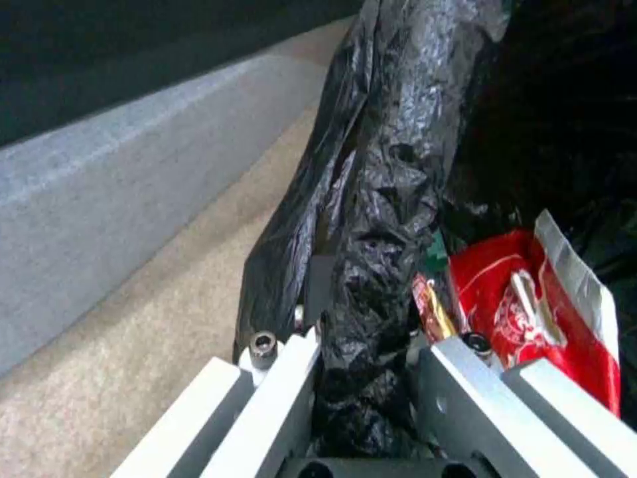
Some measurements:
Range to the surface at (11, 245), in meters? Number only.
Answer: 0.294
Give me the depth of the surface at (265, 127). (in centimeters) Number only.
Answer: 55.6
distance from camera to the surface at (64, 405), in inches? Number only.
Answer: 14.4
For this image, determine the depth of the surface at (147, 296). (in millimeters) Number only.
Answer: 442
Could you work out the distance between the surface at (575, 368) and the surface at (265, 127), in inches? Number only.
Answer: 19.2
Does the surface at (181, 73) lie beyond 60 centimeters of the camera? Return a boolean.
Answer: False
